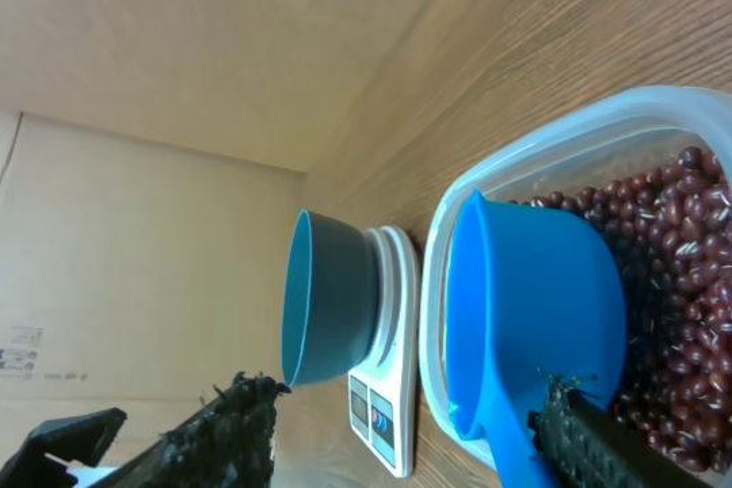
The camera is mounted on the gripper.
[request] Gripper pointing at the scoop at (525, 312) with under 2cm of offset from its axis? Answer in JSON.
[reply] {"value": false}
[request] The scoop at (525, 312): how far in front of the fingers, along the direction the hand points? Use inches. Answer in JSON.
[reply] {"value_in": 1.3}
